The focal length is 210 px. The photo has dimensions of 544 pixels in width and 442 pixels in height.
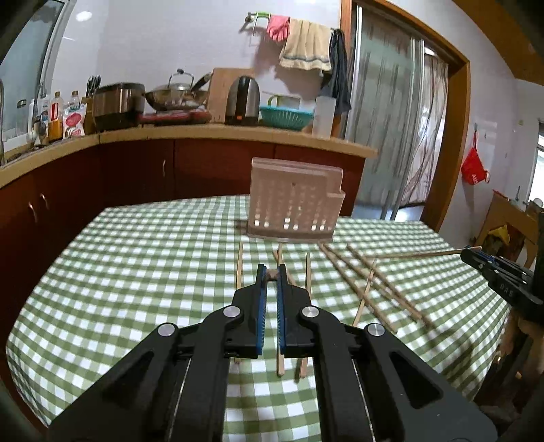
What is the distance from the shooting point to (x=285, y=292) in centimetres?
9.2

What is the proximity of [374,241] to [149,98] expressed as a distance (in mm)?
1003

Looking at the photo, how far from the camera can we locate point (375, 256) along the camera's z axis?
39.3 cm

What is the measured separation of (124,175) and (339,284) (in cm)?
82.1

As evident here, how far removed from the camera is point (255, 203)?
14.89 inches

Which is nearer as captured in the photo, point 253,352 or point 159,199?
point 253,352

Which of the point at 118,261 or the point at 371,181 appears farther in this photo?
the point at 371,181

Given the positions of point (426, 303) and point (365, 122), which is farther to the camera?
point (365, 122)

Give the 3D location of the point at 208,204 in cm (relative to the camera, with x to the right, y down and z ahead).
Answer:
(-17.1, -4.0, 55.6)

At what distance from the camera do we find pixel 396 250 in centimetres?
42.7

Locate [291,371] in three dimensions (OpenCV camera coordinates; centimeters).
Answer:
(2.1, 16.1, 18.0)

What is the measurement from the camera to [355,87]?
3.806 ft

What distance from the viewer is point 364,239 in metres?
0.459

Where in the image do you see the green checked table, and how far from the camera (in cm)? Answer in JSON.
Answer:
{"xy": [153, 272], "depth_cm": 28.0}

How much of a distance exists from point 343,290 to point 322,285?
3.5 cm

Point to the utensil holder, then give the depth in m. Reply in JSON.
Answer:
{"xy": [295, 210], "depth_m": 0.384}

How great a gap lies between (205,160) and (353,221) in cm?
52.2

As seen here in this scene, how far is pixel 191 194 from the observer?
74.1 centimetres

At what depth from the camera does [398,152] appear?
1.517 m
